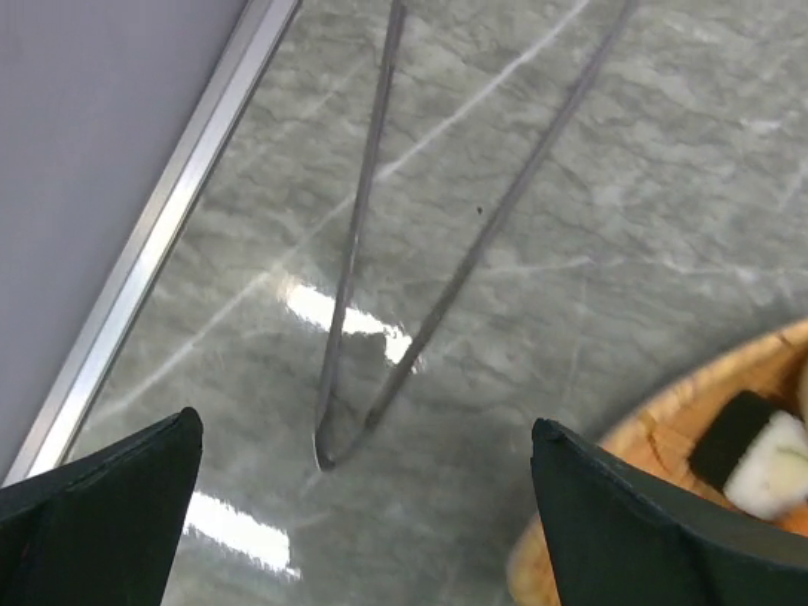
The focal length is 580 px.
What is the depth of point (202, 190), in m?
0.24
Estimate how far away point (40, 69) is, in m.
0.17
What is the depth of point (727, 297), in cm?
25.5
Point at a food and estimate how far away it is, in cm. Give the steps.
Position in the image: (753, 453)
Edges: (730, 499), (794, 418)
Span in the image = √((794 - 730)² + (499 - 418)²) = 103 px
Physical span ≈ 3.8 cm
Depth = focal length · physical span / span in the image = 580 · 3.8 / 103 = 21.4 cm
